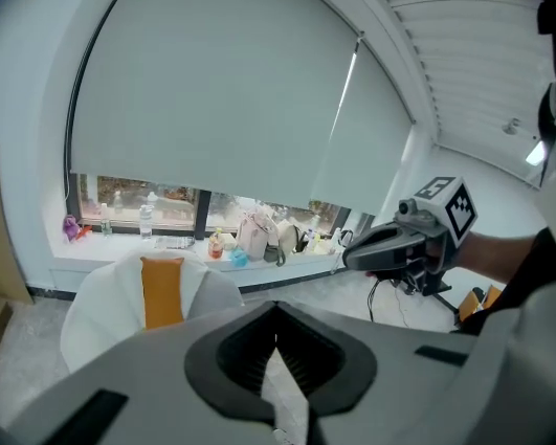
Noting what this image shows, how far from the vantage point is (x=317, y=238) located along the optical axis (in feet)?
4.871

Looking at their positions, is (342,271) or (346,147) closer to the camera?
(346,147)

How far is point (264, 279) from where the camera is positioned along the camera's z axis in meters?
1.297

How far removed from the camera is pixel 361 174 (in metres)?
1.611

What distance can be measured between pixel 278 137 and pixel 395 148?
1.802 m

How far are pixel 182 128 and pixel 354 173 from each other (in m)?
1.568

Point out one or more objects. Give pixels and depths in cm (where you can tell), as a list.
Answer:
- seat (98,308)
- cushion (161,291): 58.2 cm

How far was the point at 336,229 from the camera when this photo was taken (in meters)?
1.858

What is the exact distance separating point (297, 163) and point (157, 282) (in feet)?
3.759

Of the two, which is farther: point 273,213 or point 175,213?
point 273,213

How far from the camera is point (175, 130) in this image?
28.40 inches

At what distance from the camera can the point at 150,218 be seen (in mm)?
835

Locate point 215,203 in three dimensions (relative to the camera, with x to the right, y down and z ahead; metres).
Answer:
(-0.568, -0.172, 1.369)

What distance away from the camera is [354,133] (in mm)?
1323

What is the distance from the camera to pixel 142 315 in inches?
21.14

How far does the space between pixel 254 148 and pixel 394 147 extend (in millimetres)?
1932

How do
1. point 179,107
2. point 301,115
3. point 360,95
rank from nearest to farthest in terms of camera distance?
1. point 179,107
2. point 301,115
3. point 360,95

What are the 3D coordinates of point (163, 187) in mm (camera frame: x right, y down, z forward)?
(-877, -270, 1048)
